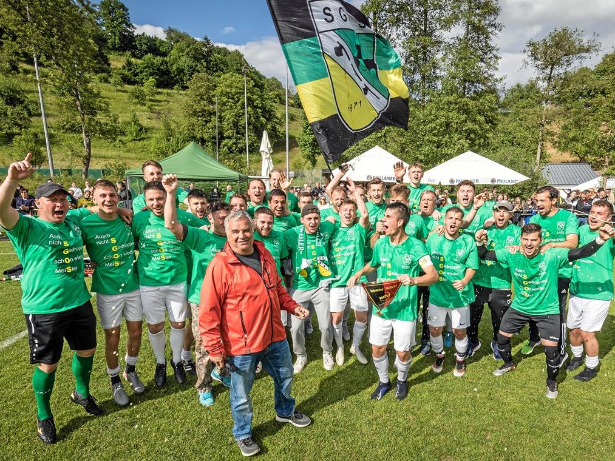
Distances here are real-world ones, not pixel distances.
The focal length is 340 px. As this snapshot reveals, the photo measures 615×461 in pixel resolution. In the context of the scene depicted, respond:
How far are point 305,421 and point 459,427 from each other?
1.67 meters

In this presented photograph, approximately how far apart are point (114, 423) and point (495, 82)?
2514 cm

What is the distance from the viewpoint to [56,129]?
1161 inches

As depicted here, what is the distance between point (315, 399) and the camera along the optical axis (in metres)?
4.16

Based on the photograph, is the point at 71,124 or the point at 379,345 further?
the point at 71,124

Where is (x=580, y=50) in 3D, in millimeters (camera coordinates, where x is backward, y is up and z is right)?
(-24038, 12895, 19448)

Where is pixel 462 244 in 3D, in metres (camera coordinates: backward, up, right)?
(-4.40, -0.18, 2.02)

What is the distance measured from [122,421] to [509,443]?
162 inches

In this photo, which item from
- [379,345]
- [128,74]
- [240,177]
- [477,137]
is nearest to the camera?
[379,345]

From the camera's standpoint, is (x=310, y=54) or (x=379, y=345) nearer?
(x=379, y=345)

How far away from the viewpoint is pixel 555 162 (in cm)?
4492

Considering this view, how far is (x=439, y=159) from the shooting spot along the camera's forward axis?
20.1 metres

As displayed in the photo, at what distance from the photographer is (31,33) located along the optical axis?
19080 mm

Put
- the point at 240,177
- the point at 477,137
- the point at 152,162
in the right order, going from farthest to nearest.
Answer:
the point at 477,137
the point at 240,177
the point at 152,162

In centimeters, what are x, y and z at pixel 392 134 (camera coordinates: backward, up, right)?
(-2149, 613, 541)

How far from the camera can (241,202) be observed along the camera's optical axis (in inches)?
193

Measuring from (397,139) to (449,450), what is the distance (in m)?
19.7

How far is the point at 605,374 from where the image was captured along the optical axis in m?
4.60

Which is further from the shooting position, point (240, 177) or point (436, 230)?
point (240, 177)

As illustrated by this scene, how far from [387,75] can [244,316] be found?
199 inches

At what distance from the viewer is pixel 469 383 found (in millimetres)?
4480

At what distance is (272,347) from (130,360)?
217 centimetres

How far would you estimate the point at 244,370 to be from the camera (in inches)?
124
